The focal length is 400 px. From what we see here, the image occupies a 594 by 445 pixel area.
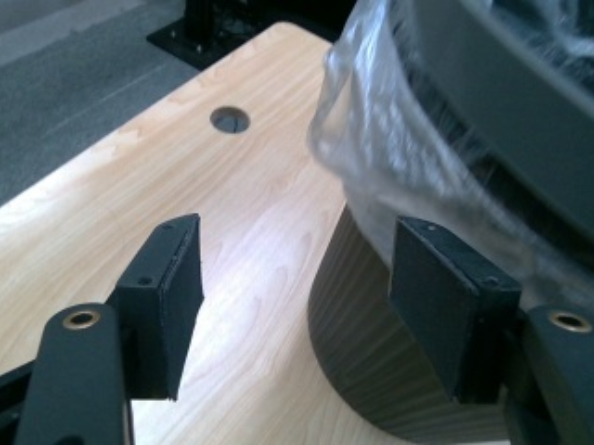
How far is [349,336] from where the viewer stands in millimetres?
279

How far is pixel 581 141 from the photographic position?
102 millimetres

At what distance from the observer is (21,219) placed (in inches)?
14.09

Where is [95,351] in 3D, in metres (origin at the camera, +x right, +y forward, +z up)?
(-0.031, 0.058, -0.020)

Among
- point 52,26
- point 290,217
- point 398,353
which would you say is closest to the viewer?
point 398,353

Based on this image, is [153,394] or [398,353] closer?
[153,394]

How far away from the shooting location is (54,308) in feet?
1.048

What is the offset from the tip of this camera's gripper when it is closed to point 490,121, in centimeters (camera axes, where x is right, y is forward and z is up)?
(5.4, 0.3, 3.6)

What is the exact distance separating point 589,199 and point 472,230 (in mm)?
32

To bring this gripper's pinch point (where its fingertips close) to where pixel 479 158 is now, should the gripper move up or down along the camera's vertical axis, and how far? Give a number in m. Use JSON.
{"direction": "up", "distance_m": 0.026}

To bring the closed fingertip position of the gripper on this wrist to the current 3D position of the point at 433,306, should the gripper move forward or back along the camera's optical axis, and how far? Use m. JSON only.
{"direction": "back", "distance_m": 0.026}

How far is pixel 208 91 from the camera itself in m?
0.513

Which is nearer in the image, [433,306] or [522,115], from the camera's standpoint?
[433,306]

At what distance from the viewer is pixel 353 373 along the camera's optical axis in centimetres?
29.7

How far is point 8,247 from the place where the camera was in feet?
1.115

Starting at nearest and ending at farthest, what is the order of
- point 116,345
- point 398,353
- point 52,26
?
point 116,345, point 398,353, point 52,26

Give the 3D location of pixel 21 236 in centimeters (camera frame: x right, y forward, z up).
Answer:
(-25.4, 34.9, -1.3)

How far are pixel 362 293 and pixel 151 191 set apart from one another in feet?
0.848

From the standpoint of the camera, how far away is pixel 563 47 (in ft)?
0.856

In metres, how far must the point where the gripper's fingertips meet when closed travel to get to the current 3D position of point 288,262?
0.283

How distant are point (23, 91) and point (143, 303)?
5.305 ft

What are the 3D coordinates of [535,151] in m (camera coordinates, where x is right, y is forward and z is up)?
(0.062, 0.110, 0.019)

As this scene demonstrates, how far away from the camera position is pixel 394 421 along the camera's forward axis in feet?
0.988

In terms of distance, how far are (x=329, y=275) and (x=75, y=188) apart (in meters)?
0.276

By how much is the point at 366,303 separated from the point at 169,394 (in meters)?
0.185

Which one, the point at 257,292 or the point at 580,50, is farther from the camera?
the point at 257,292

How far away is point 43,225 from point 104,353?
1.208 feet
